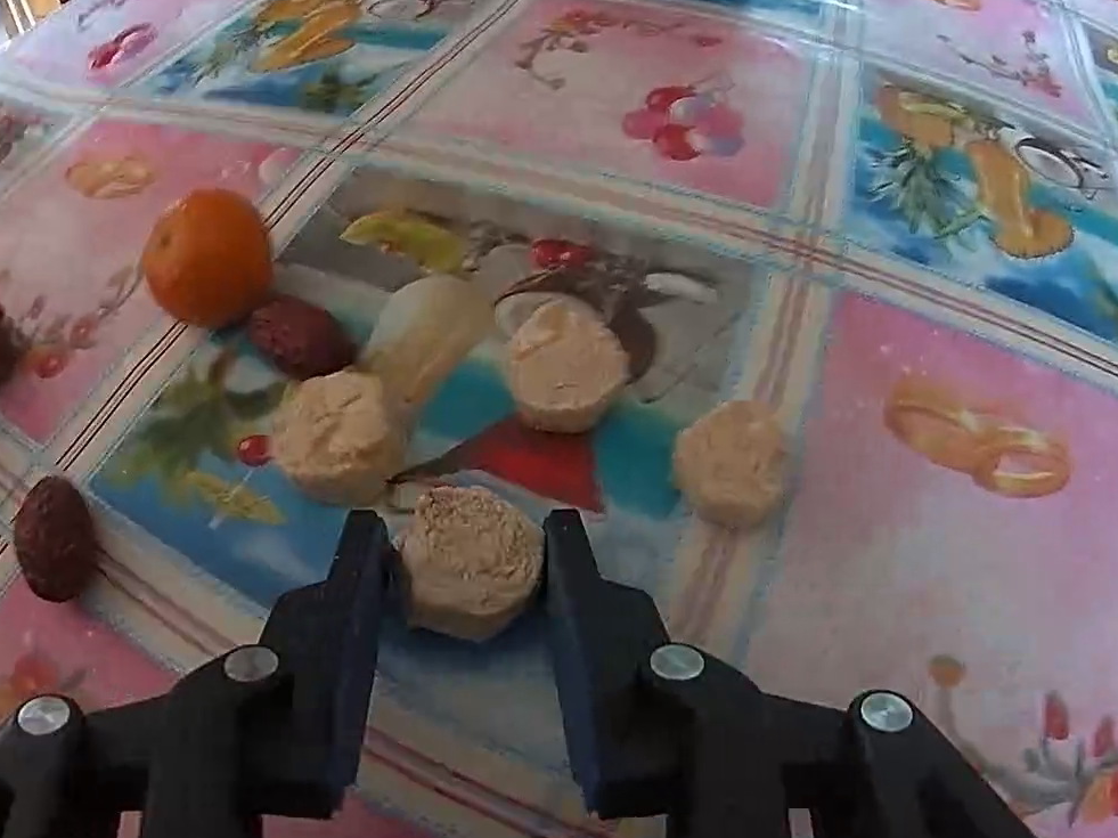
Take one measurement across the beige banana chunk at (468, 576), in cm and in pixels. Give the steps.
Physical size ~ 2.6 cm
Edges: (464, 640), (475, 487)
Apparent size = sqrt((475 - 464)**2 + (640 - 487)**2) = 153 px
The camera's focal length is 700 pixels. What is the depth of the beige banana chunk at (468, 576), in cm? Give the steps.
Distance from the camera = focal length * physical size / apparent size = 700 * 2.6 / 153 = 11.9 cm
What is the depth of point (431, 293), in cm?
16.8
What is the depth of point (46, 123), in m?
0.263
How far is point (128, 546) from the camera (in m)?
0.132
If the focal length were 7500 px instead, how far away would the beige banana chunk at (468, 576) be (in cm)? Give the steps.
Distance from the camera = focal length * physical size / apparent size = 7500 * 2.6 / 153 = 127.5 cm
